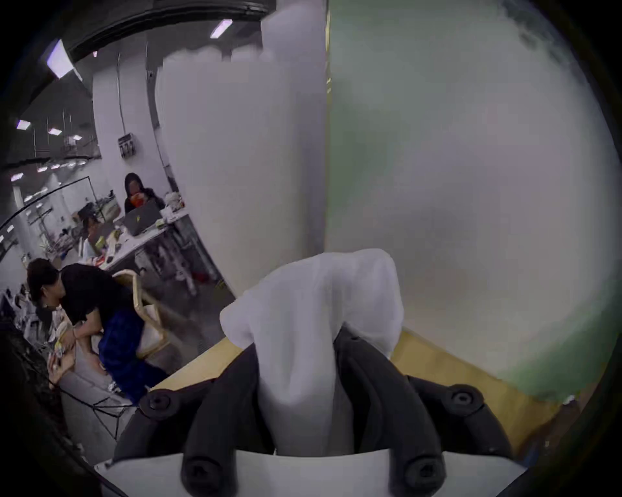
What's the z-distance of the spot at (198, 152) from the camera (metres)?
0.253 metres
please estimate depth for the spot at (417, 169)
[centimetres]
27.7 centimetres
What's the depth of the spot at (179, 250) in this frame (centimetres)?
163.9 centimetres
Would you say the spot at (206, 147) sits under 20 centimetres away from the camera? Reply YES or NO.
NO
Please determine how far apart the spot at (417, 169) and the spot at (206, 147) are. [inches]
14.8 inches
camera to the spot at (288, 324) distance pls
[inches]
3.4 inches
